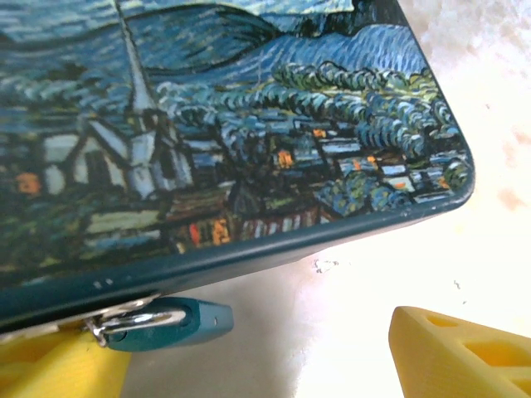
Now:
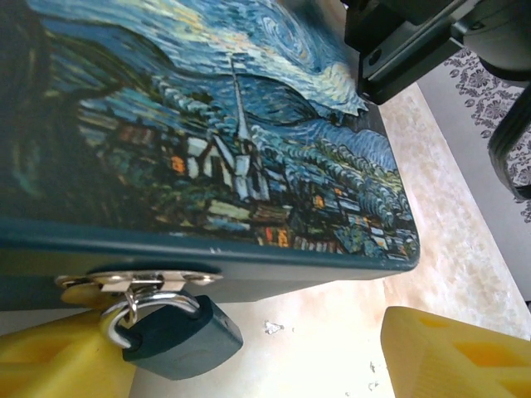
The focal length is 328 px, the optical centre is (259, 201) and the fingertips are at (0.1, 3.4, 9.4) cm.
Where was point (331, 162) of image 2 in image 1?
[305, 93]
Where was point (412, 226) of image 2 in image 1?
[460, 143]
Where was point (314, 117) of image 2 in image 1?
[271, 37]
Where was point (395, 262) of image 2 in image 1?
[428, 205]
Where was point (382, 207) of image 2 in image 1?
[403, 131]
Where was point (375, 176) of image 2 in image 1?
[388, 89]
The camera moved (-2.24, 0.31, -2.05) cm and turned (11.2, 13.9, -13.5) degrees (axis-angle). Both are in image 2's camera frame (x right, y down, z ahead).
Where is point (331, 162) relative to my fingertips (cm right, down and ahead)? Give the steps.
Match in image 1: (305, 93)
Lens distortion: small
With the camera's turn undone = (305, 93) rotated by (-11.2, -13.9, 13.5) degrees = (241, 165)
Parallax in x = 241 - 331 = -90 px
Pixels from centre = 241 - 259 = -18 px
Depth = (focal length * move right - pixels from centre * move ahead) / parallax = (328 * (-2.24) - (-18) * (-2.05)) / (-90) = (-734.72 - 36.9) / (-90) = -771.62 / (-90) = 8.6 cm
Right of the camera = (x - centre x) * depth / focal length = (331 - 259) * 8.6 / 328 = 1.9 cm
Down from the camera = (y - centre y) * depth / focal length = (162 - 201) * 8.6 / 328 = -1.0 cm
From the fingertips = (right, down, depth) - fingertips = (1.9, -1.0, 8.6) - (0.1, 3.4, 9.4) = (1.8, -4.4, -0.8) cm
If I closed now, would that point be between the fingertips? no
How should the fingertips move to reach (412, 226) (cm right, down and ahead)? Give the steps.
Match in image 1: (460, 143)
Lens distortion: small
With the camera's turn undone = (460, 143) rotated by (-11.2, -13.9, 13.5) degrees = (363, 245)
Parallax in x = 363 - 412 = -49 px
Pixels from centre = 363 - 259 = 104 px
Depth = (focal length * move right - pixels from centre * move ahead) / parallax = (328 * (-2.24) - 104 * (-2.05)) / (-49) = (-734.72 - (-213.2)) / (-49) = -521.52 / (-49) = 10.6 cm
Right of the camera = (x - centre x) * depth / focal length = (412 - 259) * 10.6 / 328 = 4.9 cm
Down from the camera = (y - centre y) * depth / focal length = (226 - 201) * 10.6 / 328 = 0.8 cm
From the fingertips = (right, down, depth) - fingertips = (4.9, 0.8, 10.6) - (0.1, 3.4, 9.4) = (4.8, -2.6, 1.2) cm
If I closed now, would that point be between the fingertips? no
